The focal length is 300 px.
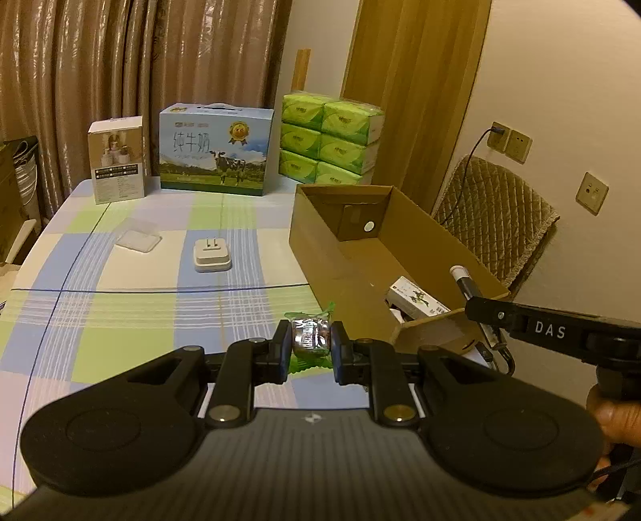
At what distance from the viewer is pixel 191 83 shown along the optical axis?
119.8 centimetres

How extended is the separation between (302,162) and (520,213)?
63.5 cm

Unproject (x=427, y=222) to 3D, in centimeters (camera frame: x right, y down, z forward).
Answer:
(20.2, -5.8, 50.0)

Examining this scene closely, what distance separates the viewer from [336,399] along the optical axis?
0.329 metres

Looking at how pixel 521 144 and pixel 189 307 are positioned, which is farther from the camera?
pixel 521 144

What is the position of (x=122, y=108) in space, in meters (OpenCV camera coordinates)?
(-0.936, -0.724, 1.124)

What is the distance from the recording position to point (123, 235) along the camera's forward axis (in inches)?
19.83

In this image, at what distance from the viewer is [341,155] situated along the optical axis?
0.720 metres

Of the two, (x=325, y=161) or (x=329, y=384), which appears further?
(x=325, y=161)

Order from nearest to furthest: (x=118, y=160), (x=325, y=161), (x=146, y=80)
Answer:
(x=118, y=160) → (x=325, y=161) → (x=146, y=80)

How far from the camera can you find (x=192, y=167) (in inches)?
25.62

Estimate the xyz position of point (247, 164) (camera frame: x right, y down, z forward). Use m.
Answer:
(-0.153, -0.210, 0.664)

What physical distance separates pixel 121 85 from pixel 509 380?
5.353 ft

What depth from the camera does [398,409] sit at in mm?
61

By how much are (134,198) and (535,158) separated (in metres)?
1.088

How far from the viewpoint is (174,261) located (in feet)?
1.568

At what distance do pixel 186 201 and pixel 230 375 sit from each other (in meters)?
0.647

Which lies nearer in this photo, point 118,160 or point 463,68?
point 118,160

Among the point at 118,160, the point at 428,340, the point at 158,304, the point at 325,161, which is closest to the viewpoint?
the point at 428,340

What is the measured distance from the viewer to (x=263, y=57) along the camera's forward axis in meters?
1.234

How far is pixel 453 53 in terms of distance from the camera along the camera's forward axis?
735 millimetres

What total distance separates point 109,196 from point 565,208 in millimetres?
1164

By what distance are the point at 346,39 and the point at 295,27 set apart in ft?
1.947
